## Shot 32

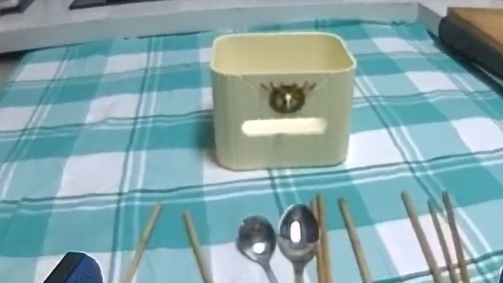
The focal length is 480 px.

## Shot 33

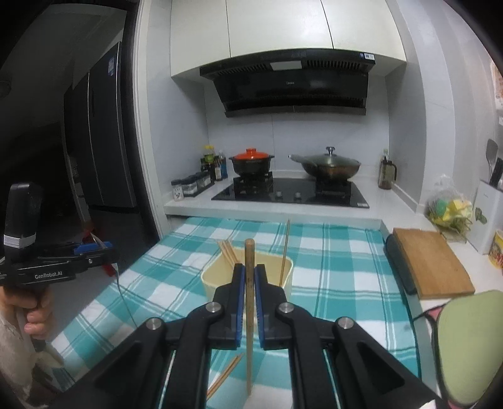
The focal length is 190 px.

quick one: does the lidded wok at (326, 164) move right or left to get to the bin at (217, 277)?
Left
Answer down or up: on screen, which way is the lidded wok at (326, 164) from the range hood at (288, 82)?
Down
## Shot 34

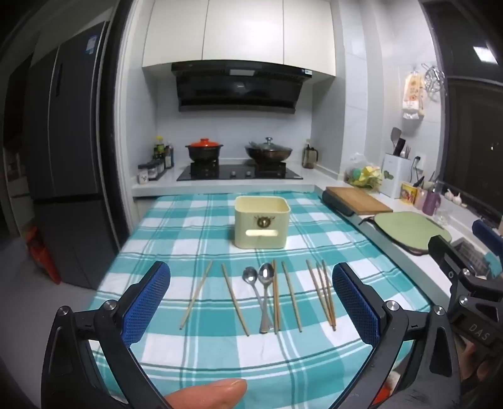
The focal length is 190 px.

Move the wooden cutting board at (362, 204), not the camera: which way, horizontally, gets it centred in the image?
Left
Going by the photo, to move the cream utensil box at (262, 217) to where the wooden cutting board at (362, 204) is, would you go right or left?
Right
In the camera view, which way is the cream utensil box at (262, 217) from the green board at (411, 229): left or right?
Left
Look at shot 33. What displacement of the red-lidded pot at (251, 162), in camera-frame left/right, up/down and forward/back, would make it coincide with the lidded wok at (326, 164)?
Right 333 mm; down 41 mm; back 161 mm
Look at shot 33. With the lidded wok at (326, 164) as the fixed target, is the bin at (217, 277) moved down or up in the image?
Up
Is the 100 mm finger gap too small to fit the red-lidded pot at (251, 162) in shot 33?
Yep
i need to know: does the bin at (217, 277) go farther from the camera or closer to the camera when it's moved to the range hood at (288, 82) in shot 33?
Farther
